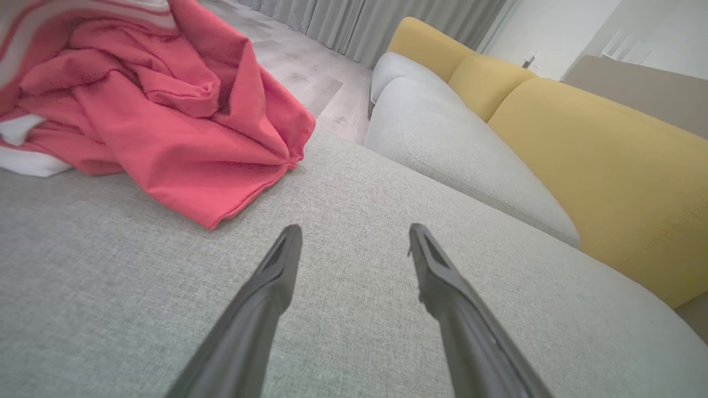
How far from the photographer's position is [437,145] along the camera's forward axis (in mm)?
649

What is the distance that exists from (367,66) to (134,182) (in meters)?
3.606

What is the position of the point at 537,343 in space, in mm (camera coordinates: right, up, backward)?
(150, -109, -217)

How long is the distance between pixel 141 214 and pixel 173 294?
0.061 metres

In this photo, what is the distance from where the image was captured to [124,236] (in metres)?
0.149

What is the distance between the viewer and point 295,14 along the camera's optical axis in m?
3.061

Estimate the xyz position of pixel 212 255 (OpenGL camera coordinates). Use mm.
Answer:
(-86, -27, -162)

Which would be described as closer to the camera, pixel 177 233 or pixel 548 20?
pixel 177 233

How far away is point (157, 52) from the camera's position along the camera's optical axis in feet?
0.556

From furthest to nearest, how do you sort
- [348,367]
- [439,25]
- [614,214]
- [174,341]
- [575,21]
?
[439,25], [575,21], [614,214], [348,367], [174,341]

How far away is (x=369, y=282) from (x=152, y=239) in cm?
13.8

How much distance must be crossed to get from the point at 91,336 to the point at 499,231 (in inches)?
15.23

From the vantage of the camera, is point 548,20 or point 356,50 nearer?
point 548,20

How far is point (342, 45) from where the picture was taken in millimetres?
3205

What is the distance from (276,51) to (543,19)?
2.069 m

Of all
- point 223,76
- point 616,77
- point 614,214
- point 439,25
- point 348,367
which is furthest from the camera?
point 439,25

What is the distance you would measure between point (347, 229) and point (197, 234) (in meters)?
0.109

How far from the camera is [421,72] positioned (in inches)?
70.27

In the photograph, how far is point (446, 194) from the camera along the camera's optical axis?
15.22 inches

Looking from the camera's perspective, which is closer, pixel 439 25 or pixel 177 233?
pixel 177 233

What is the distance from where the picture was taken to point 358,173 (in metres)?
0.310

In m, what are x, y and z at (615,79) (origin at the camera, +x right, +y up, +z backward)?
(1.230, 0.624, -1.215)

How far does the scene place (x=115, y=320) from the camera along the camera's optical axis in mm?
121
